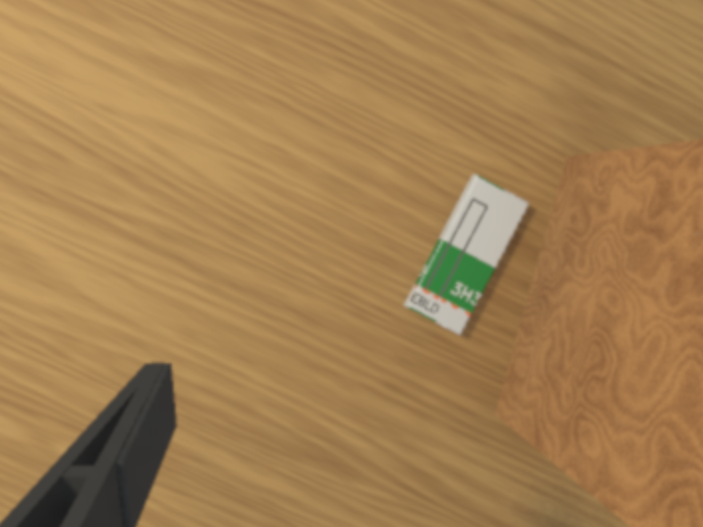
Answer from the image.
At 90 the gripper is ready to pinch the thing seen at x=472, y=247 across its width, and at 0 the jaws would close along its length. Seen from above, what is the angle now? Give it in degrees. 61 deg.
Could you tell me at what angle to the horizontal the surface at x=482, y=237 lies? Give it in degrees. 0 deg.
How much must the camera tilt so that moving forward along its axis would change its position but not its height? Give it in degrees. 80 deg.
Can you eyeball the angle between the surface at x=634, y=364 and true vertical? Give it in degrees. 0 deg.
